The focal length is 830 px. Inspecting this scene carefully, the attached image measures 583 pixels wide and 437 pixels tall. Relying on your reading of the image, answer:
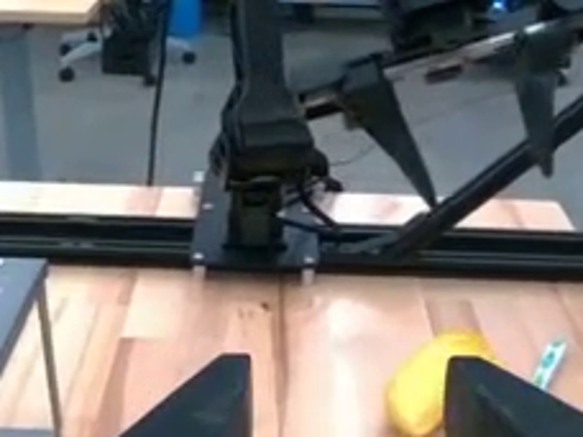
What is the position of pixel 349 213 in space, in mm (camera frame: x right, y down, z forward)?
(64, -5, 940)

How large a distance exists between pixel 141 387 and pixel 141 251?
0.199m

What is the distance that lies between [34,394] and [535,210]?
61.2 centimetres

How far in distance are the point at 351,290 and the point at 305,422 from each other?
201mm

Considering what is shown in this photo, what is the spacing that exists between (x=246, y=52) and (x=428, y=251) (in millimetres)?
277

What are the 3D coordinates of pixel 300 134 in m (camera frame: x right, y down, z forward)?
(0.008, -0.077, 0.765)

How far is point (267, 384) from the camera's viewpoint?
674 mm

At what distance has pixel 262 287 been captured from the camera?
807mm

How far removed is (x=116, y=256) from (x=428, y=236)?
0.312m

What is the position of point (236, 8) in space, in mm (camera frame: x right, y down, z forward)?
(-49, -185, 743)

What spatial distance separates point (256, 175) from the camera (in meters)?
0.782

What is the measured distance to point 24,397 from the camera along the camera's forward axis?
0.645 metres

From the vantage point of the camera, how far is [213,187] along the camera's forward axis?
93.5 centimetres

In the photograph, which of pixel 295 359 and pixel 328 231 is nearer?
pixel 295 359

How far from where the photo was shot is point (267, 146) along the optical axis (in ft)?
2.496

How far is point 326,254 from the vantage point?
833 millimetres

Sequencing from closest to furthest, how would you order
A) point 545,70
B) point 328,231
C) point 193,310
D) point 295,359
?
point 545,70
point 295,359
point 193,310
point 328,231

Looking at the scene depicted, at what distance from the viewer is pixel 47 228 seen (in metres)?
0.862

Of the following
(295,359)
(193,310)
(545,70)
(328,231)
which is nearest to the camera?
(545,70)

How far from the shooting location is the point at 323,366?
699 mm

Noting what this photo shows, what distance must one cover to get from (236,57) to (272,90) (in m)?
0.045

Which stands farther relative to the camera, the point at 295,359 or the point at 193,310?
the point at 193,310

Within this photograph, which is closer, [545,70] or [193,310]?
[545,70]
